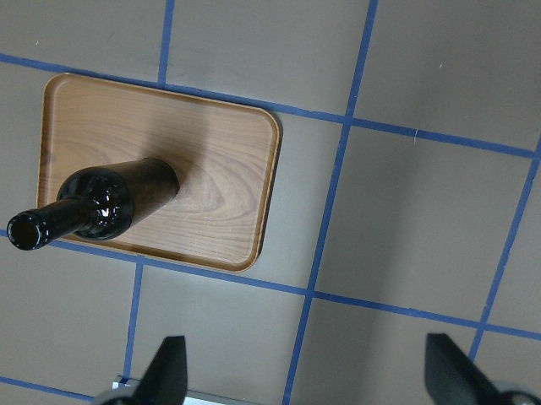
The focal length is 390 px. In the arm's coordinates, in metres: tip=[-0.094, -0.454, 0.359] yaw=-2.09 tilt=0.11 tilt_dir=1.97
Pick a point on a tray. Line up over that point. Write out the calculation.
Tray: at (221, 145)
Going straight down, the gripper lands at: (300, 194)
Error right in the picture ~ -0.103 m
Error up in the picture ~ 0.065 m
Picture right, in the arm's axes = (cos(yaw), sin(yaw)) = (cos(-2.09), sin(-2.09)) = (-0.496, -0.868)
Picture up, in the arm's axes = (-sin(yaw), cos(yaw)) = (0.868, -0.496)
Move = error right * picture right + error up * picture up = -0.103 * (-0.496, -0.868) + 0.065 * (0.868, -0.496) = (0.108, 0.057) m
Target = tip + move = (-0.094, -0.454) + (0.108, 0.057) = (0.014, -0.397) m
Length of the move = sqrt(0.108**2 + 0.057**2) = 0.122 m
Lined up already (within 0.02 m)? 0.122 >= 0.02, so no
